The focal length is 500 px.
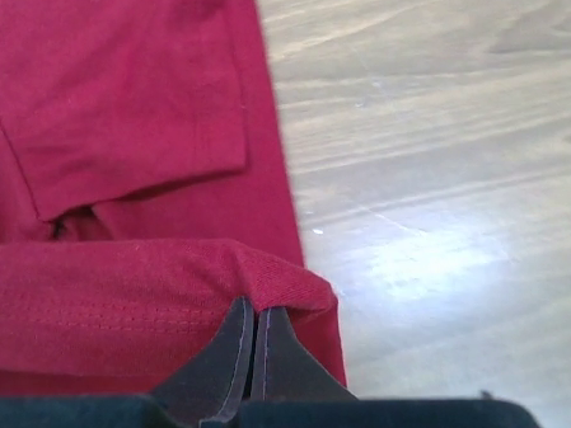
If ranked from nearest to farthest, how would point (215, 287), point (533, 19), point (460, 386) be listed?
point (215, 287) → point (460, 386) → point (533, 19)

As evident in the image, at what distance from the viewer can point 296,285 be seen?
0.138m

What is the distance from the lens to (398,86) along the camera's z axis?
276 millimetres

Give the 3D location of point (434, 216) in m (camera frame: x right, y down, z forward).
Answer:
(0.077, 0.002, 0.259)

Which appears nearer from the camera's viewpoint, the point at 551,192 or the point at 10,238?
the point at 10,238

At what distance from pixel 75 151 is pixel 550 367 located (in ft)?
0.856

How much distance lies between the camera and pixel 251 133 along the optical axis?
263 mm

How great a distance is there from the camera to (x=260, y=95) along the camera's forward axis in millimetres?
269

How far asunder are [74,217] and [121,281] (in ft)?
0.383

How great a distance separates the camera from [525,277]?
0.826 feet

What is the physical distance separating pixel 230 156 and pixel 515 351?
17.2 cm

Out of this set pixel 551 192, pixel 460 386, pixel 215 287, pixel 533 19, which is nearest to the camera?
pixel 215 287

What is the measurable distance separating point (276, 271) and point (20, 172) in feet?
0.586

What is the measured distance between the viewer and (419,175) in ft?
0.868

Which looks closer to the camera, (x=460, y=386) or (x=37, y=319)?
(x=37, y=319)

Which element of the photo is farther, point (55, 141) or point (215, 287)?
point (55, 141)

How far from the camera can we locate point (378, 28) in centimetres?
28.4

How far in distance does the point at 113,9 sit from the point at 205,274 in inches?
7.96

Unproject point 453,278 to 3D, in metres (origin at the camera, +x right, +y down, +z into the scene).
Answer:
(0.085, 0.033, 0.252)

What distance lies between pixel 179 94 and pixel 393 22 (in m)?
0.125

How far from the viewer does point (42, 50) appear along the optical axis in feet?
0.892

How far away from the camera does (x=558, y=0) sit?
0.941 feet

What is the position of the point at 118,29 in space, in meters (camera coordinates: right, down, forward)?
(-0.091, -0.100, 0.277)
